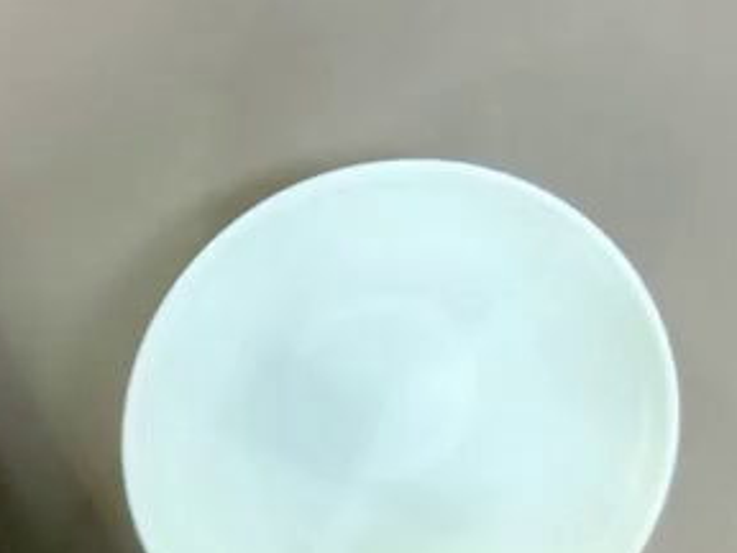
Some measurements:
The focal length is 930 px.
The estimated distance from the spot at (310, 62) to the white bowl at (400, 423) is 8.5cm.
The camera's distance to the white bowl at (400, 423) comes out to 18.5cm.
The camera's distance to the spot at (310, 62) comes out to 21.0cm.
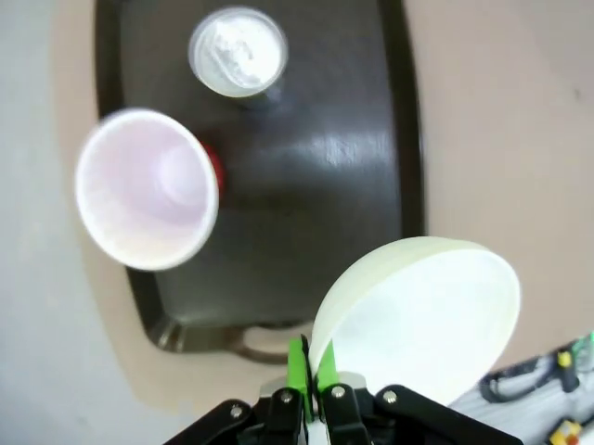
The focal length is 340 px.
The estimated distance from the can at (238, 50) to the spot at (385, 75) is 16.3cm.
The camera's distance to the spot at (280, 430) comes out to 8.2cm.
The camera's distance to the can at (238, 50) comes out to 16.4cm.
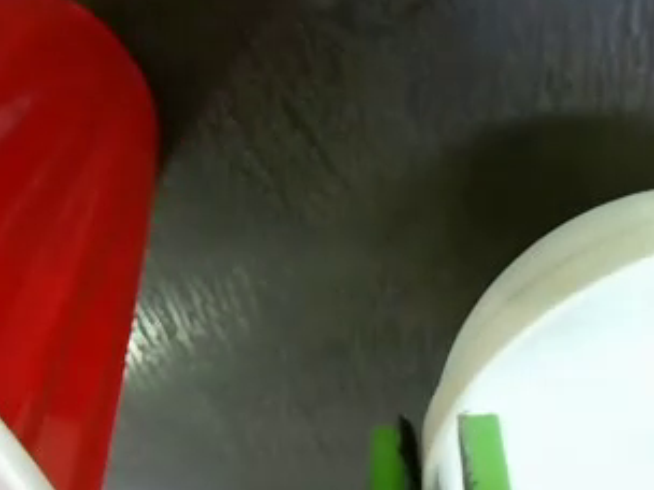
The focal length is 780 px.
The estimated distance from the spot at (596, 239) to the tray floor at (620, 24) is 5.4cm.
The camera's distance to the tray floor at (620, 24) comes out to 14.4cm.
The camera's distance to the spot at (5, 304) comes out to 7.0cm.
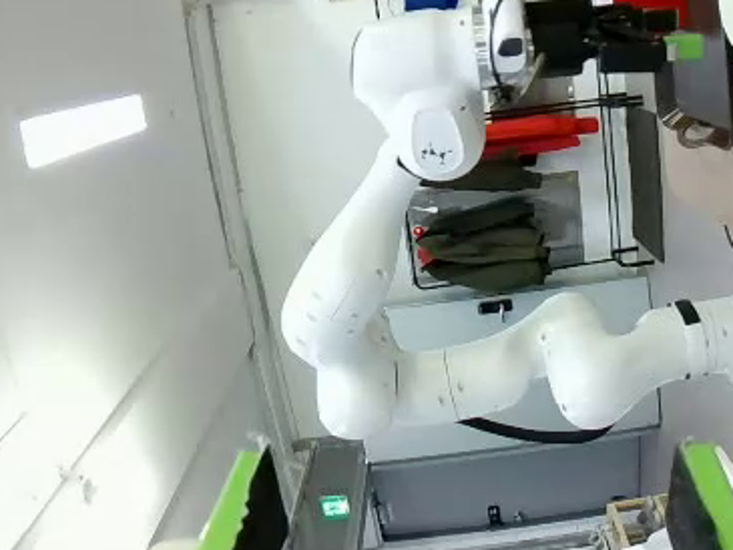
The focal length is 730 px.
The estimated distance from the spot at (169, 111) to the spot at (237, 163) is 64.2cm.
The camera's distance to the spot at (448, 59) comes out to 67.0cm.
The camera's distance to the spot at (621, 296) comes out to 403.7cm.
